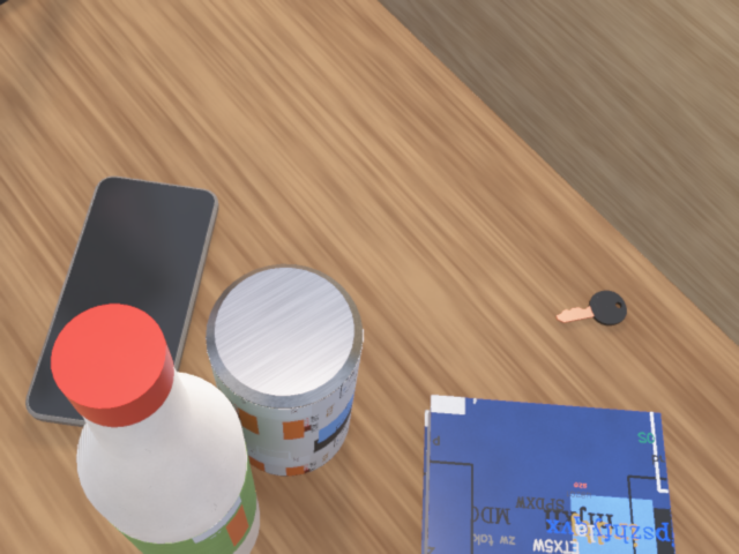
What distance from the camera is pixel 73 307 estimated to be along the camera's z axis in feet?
1.542

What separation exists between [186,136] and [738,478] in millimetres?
386

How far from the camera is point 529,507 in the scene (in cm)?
41.9

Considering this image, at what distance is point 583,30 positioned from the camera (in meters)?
0.905

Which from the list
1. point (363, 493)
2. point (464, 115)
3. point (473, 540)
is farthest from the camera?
point (464, 115)

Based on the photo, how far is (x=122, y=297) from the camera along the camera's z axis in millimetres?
475

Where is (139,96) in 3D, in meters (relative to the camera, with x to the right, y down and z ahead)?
(-0.151, -0.118, 0.550)

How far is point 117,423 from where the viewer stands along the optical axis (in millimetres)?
230

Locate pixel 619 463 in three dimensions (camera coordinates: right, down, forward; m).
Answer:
(0.129, 0.096, 0.433)

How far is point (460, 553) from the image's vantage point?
40.7 cm

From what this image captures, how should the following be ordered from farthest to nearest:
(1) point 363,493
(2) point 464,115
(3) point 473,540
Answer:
(2) point 464,115 → (1) point 363,493 → (3) point 473,540

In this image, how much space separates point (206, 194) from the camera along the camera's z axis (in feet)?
1.672

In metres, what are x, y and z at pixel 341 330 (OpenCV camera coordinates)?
(-0.012, 0.023, 0.352)

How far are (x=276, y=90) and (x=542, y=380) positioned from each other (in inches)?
10.12

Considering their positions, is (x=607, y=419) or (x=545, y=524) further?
(x=607, y=419)

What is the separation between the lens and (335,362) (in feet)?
1.132

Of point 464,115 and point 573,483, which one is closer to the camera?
point 573,483

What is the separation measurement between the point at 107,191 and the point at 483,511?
0.287 meters

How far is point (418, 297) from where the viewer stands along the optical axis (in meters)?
0.498

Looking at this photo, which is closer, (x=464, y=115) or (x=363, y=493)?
(x=363, y=493)

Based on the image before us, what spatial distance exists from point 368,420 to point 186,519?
17.9cm

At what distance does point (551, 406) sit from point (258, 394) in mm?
178

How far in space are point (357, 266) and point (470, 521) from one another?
16.6 centimetres
